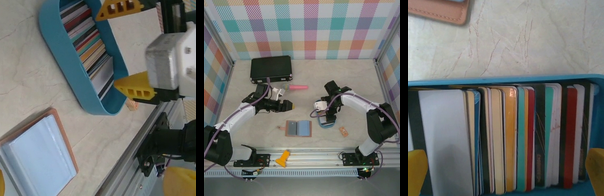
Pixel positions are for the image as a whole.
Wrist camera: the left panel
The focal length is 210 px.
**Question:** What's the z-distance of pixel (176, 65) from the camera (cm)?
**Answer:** About 18.3 centimetres

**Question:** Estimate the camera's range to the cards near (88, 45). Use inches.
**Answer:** About 12.0 inches

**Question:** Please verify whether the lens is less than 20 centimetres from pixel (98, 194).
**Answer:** No

